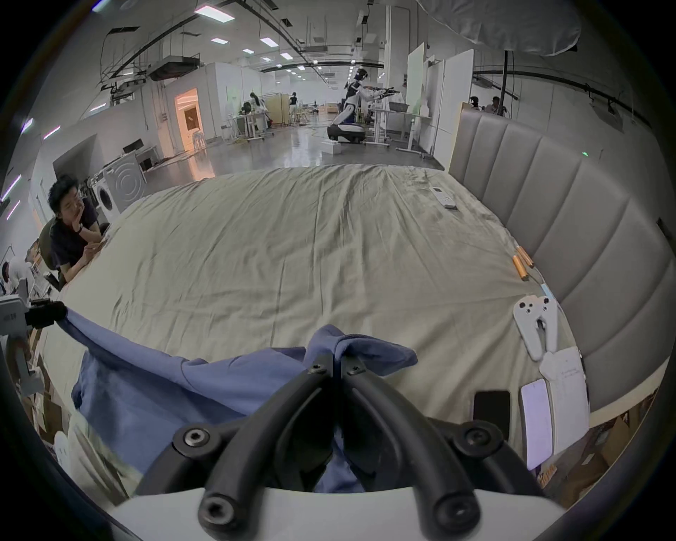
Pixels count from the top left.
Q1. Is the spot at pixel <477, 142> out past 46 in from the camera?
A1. no

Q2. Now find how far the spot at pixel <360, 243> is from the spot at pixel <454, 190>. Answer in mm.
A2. 540 mm

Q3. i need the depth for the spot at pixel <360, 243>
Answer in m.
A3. 0.433 m

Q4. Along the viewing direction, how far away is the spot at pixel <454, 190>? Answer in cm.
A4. 66.6 cm

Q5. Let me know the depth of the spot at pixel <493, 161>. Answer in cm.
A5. 49.0 cm

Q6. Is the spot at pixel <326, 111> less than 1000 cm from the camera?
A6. yes

